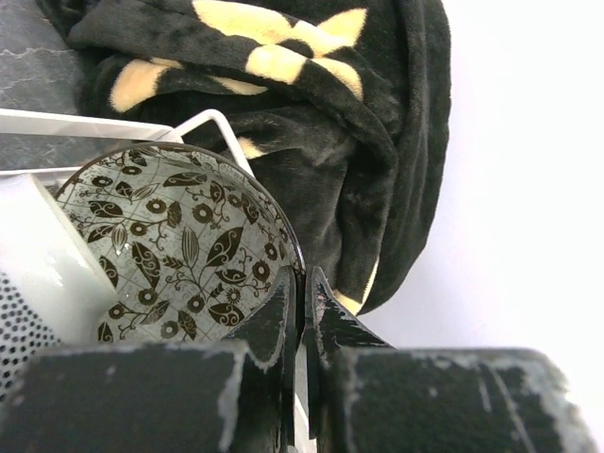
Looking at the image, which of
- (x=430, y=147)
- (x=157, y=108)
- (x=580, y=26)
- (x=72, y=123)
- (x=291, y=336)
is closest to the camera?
(x=291, y=336)

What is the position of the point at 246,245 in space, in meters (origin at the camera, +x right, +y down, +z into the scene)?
(-0.029, 0.010, 0.177)

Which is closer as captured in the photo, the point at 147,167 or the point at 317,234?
the point at 147,167

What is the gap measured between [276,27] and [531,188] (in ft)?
1.22

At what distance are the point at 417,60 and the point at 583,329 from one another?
0.43 m

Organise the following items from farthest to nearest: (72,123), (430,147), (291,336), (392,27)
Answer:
(430,147)
(392,27)
(72,123)
(291,336)

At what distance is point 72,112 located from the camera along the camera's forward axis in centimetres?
27.5

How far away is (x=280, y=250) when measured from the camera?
0.17 metres

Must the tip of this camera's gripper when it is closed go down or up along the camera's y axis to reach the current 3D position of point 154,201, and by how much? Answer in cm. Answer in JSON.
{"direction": "up", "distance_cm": 3.1}

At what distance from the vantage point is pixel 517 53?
42.4 centimetres

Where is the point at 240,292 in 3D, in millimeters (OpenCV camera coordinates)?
(-33, 33, 182)

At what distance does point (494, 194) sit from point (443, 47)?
0.715ft

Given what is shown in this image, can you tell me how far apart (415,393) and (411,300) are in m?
0.54

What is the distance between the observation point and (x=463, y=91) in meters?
0.45

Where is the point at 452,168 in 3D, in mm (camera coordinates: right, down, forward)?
(189, -75, 479)

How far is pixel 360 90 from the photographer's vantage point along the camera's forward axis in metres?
0.27

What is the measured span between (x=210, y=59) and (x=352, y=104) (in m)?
0.10

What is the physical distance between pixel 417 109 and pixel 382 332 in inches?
15.17

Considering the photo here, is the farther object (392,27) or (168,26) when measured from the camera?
(392,27)

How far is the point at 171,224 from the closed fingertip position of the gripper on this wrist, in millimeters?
74

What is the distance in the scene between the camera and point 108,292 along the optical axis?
110 millimetres

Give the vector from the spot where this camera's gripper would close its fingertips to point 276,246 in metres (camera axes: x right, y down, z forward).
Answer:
(-0.012, -0.010, 0.020)

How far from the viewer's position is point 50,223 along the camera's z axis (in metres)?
0.10

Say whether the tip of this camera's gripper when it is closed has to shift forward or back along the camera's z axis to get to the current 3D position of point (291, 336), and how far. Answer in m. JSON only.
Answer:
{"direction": "back", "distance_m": 0.068}

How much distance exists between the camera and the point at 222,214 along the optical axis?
0.18 metres

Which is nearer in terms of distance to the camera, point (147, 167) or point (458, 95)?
point (147, 167)

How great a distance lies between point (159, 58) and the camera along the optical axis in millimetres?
250
